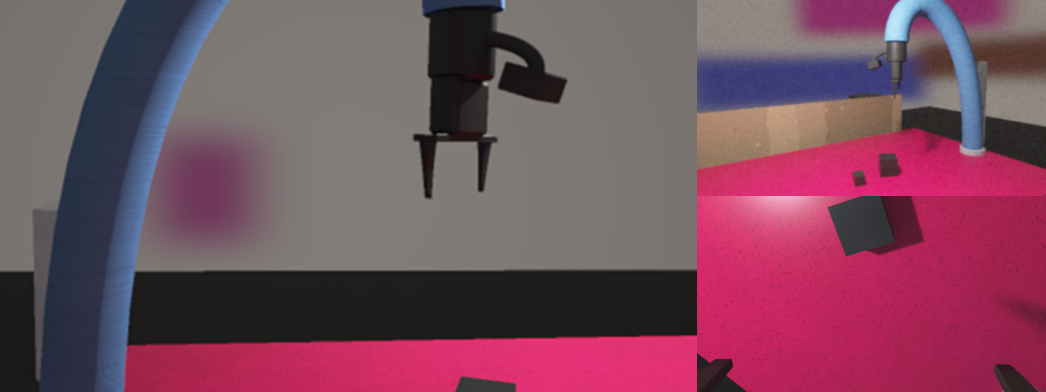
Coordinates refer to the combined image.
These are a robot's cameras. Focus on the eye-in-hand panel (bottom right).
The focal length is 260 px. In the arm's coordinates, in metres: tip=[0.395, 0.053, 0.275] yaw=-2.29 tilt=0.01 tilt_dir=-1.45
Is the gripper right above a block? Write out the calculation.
Block: at (862, 223)
Where the gripper would land: (882, 242)
Offset right in the picture ≈ -0.019 m
Offset up in the picture ≈ 0.031 m
Picture right, in the arm's axes = (cos(yaw), sin(yaw)) = (cos(-2.29), sin(-2.29)) = (-0.659, -0.752)
Picture up, in the arm's axes = (-sin(yaw), cos(yaw)) = (0.752, -0.659)
Move = offset right × picture right + offset up × picture up = -0.019 × (-0.659, -0.752) + 0.031 × (0.752, -0.659) = (0.036, -0.006) m
New position = tip + move = (0.395, 0.053) + (0.036, -0.006) = (0.431, 0.047) m
Distance to move = √(0.036² + (-0.006)²) = 0.036 m
Lined up (within 0.02 m)? 0.036 ≥ 0.02, so no
